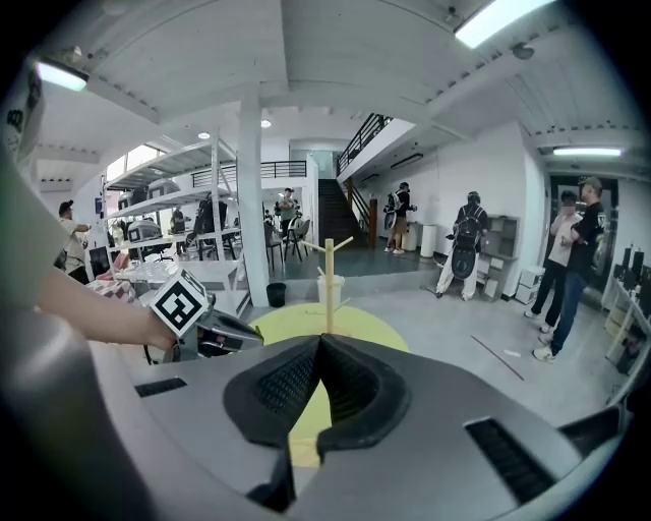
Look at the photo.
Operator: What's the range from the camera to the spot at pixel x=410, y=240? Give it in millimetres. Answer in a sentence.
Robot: The spot at pixel x=410, y=240 appears at a camera distance of 3584 mm.
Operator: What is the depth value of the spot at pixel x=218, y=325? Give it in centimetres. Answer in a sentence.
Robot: The distance from the camera to the spot at pixel x=218, y=325 is 21.4 cm.
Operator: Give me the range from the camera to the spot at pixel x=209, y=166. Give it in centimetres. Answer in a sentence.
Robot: From where the picture was taken, the spot at pixel x=209, y=166 is about 148.7 cm away.
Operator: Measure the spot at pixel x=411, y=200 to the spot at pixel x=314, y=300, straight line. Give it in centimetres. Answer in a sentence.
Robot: The spot at pixel x=411, y=200 and the spot at pixel x=314, y=300 sit about 372.3 cm from each other.
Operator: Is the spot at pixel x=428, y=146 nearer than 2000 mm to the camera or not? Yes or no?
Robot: No.
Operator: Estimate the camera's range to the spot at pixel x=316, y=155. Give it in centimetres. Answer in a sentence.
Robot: The distance from the camera to the spot at pixel x=316, y=155 is 654.7 cm.
